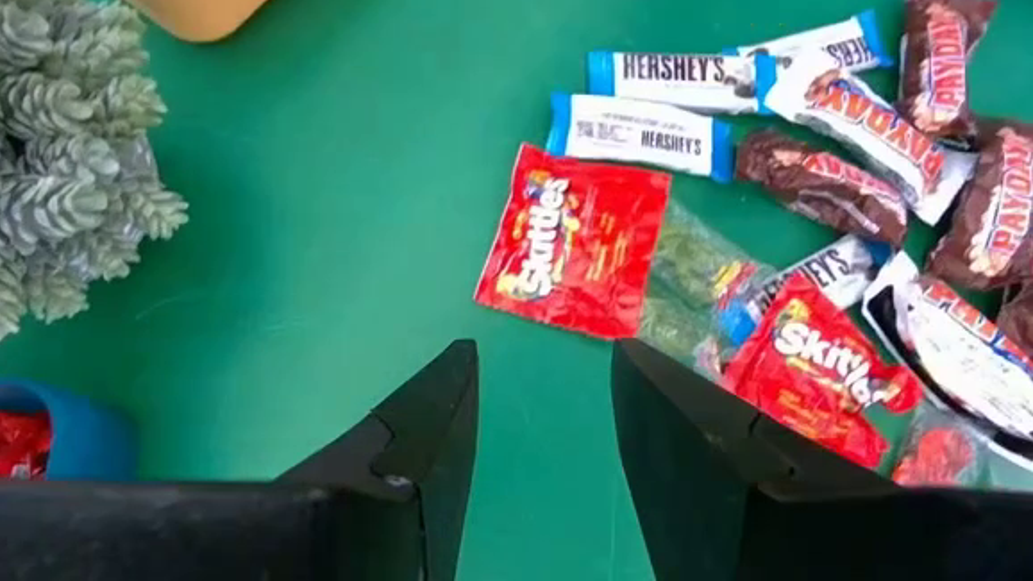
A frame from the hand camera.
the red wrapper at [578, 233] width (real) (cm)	7
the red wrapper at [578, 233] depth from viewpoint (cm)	27
